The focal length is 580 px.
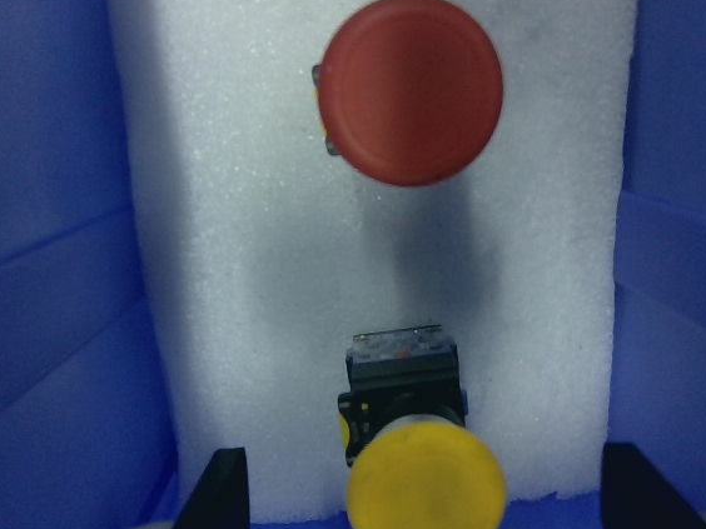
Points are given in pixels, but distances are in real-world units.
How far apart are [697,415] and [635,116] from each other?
0.098 meters

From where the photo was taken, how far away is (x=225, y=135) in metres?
0.188

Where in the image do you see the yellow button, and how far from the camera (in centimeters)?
(427,489), 13.7 centimeters

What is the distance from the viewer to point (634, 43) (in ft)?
0.609

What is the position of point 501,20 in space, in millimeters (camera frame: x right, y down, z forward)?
(48, -79, 184)

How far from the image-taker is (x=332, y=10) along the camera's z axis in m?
0.183

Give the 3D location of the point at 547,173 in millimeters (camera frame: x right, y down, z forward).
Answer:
(66, -31, 194)

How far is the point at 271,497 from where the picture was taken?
220 mm

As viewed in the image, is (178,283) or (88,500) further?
(178,283)

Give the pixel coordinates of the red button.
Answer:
(408, 89)

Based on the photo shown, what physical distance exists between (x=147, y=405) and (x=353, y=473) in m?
0.095

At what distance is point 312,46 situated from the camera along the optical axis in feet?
0.607

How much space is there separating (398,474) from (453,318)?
0.262ft

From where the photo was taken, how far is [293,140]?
0.622ft

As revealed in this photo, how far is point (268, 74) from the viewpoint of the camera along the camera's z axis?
0.609ft

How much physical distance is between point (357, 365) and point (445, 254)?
50mm

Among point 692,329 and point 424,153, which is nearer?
point 424,153

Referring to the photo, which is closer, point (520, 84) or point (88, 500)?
point (88, 500)

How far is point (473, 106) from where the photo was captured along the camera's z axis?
114 millimetres
